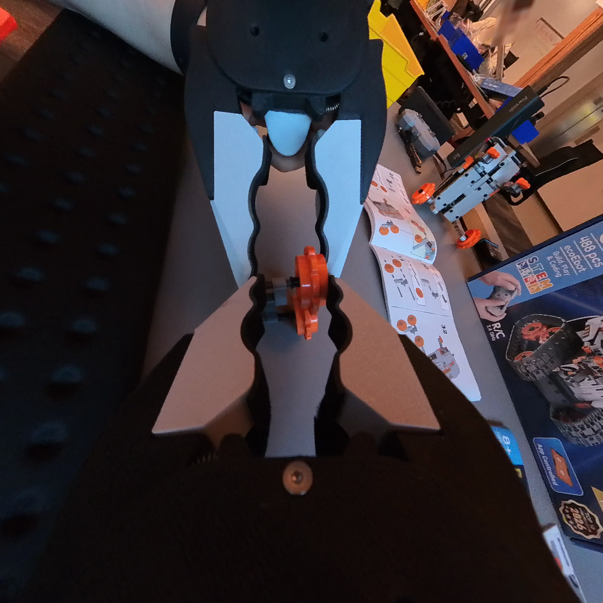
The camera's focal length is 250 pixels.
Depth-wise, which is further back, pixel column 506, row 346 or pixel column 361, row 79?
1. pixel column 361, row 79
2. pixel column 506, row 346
2. pixel column 506, row 346
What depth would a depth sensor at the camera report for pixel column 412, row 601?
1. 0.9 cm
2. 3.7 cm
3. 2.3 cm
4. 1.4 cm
2. 3.7 cm
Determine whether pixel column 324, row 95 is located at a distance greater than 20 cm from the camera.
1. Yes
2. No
2. No
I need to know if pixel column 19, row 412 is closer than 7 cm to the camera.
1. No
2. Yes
1. No
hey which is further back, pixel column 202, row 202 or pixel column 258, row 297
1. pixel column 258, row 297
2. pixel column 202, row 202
2. pixel column 202, row 202
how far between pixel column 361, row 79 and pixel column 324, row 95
2.0 cm
